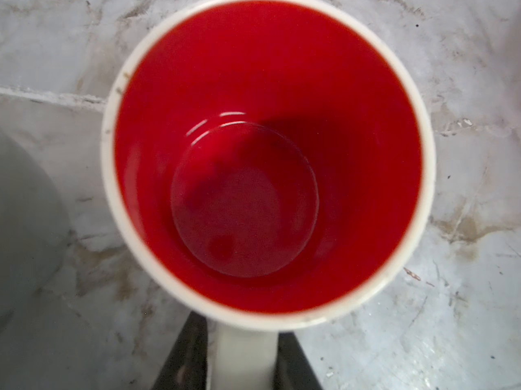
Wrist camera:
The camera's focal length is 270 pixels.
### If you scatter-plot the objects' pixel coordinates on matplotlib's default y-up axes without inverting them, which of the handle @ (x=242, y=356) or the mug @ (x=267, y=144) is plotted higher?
The handle

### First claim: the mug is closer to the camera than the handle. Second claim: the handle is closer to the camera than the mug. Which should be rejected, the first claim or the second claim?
The first claim

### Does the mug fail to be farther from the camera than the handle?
No

